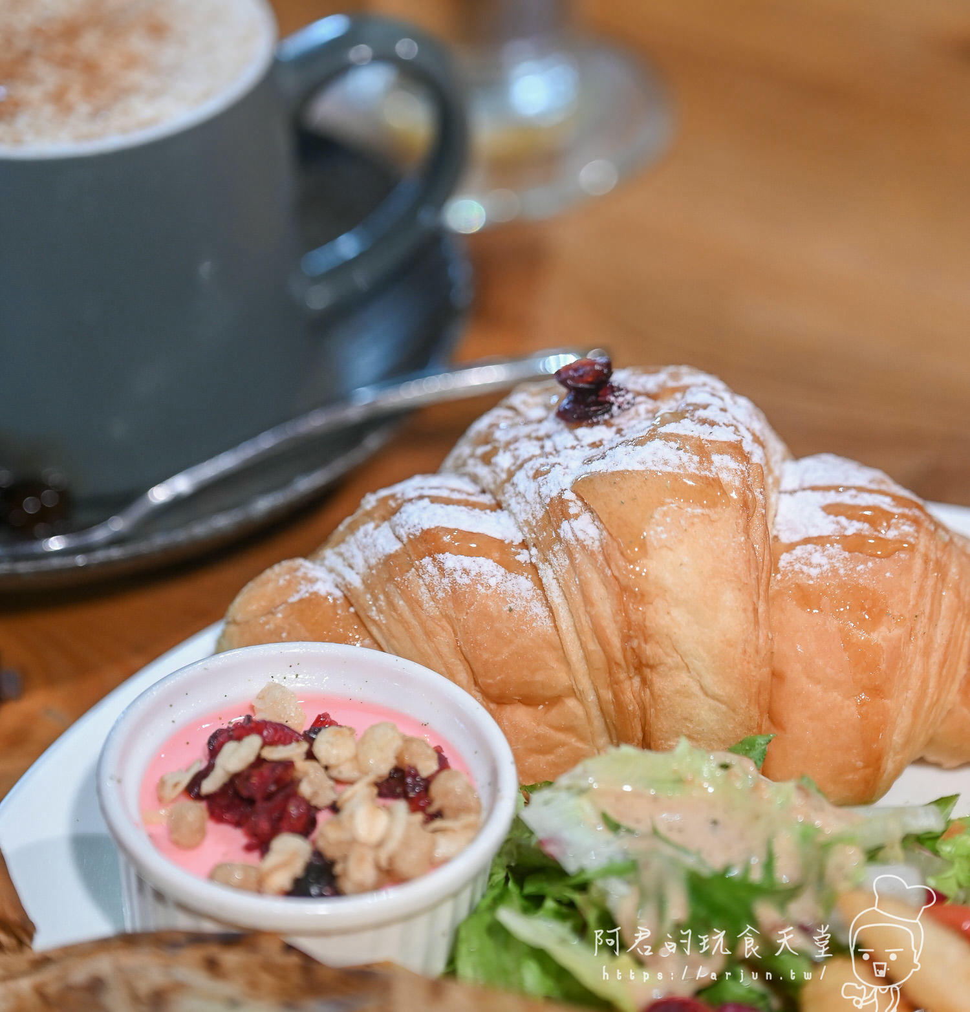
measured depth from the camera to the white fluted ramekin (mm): 290
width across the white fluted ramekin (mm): 69
